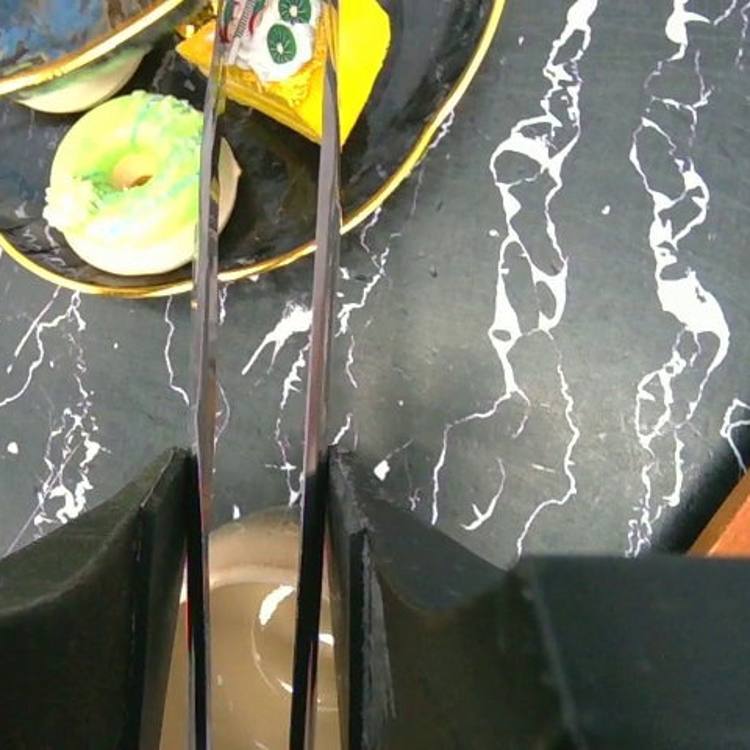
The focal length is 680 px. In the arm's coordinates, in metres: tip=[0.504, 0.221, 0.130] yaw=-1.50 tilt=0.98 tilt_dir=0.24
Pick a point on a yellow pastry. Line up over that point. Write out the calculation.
Yellow pastry: pixel (274, 77)
Spot straight below the gripper: (339, 452)
Gap right in the image ≈ -0.004 m
Gap up in the image ≈ 0.108 m
Image right, in the arm's axes = (cos(yaw), sin(yaw)) = (cos(-1.50), sin(-1.50)) = (0.071, -0.997)
Image up, in the arm's axes = (-sin(yaw), cos(yaw)) = (0.997, 0.071)
Move = gap right * image right + gap up * image up = -0.004 * (0.071, -0.997) + 0.108 * (0.997, 0.071) = (0.107, 0.012) m
Target = tip + move = (0.504, 0.221) + (0.107, 0.012) = (0.611, 0.233) m
Distance to move = sqrt(0.107^2 + 0.012^2) = 0.108 m
Lined up to begin with (within 0.02 m)? 0.108 >= 0.02, so no
